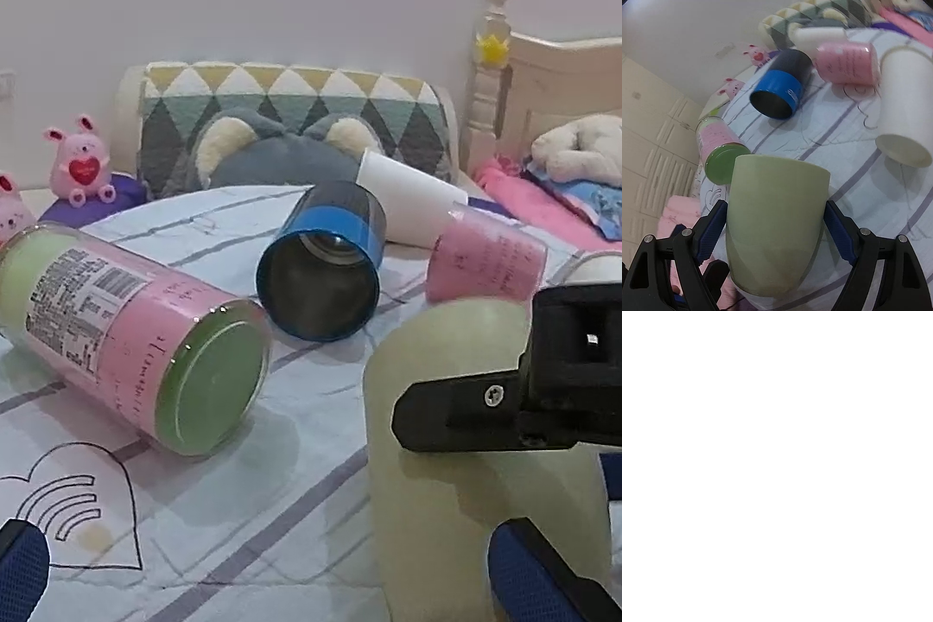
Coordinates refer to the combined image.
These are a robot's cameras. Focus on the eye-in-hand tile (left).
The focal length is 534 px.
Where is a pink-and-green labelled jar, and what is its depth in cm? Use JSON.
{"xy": [130, 339], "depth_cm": 18.4}
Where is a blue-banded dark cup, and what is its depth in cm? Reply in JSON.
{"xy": [321, 273], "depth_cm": 27.4}
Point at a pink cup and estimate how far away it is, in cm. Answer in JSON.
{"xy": [485, 257], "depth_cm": 29.1}
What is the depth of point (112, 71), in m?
1.083
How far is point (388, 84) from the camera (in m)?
1.045
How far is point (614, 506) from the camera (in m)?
0.190
